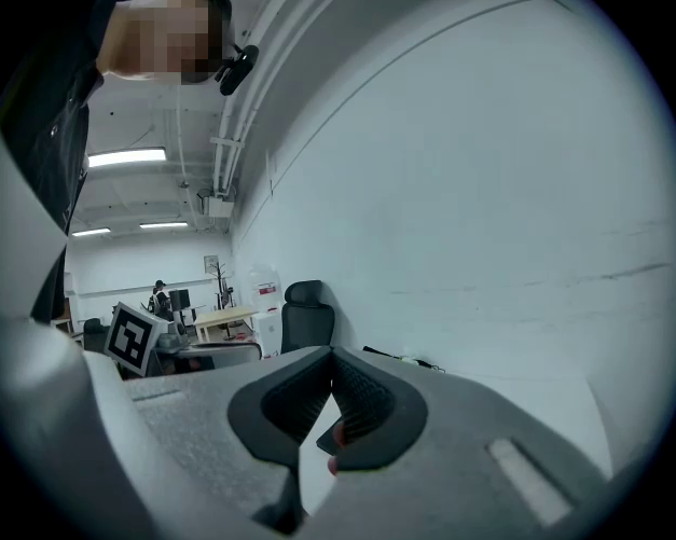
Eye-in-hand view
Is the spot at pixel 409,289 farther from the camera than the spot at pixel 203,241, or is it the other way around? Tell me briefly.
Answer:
The spot at pixel 203,241 is deeper.
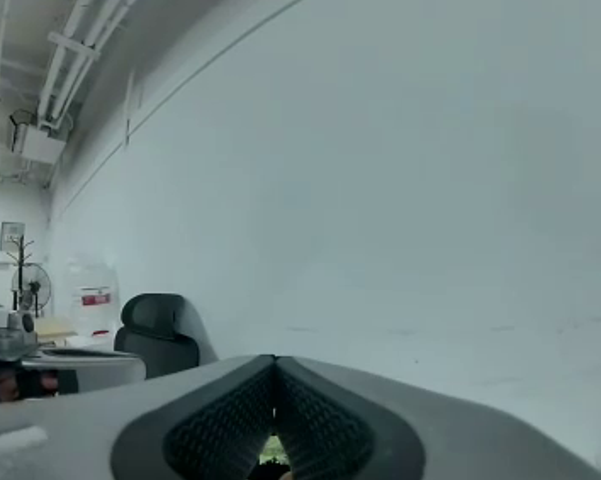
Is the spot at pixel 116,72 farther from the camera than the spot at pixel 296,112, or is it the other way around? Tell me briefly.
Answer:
The spot at pixel 116,72 is deeper.
